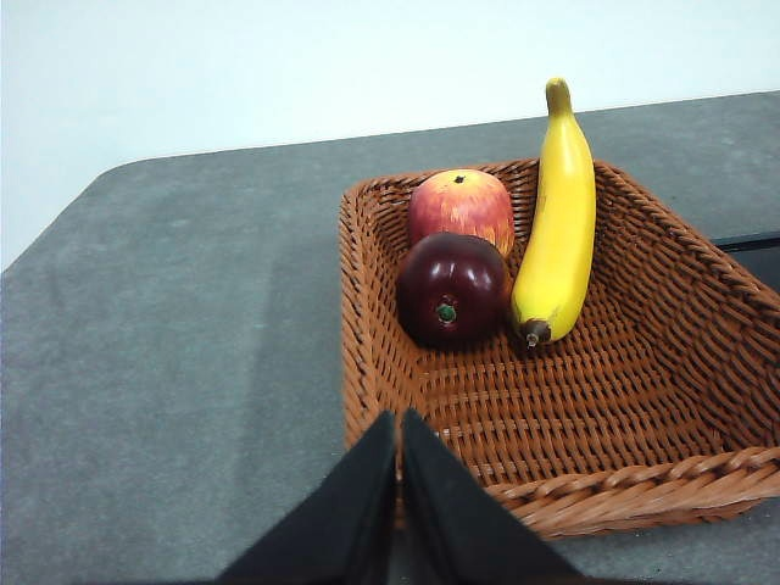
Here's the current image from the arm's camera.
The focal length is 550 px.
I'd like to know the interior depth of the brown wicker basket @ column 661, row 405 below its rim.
55 mm
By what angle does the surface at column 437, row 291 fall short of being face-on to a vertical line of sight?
68°
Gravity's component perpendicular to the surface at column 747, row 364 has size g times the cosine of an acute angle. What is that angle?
65°
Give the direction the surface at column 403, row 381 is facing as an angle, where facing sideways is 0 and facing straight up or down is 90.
23°
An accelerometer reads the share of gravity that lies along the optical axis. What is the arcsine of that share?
33°
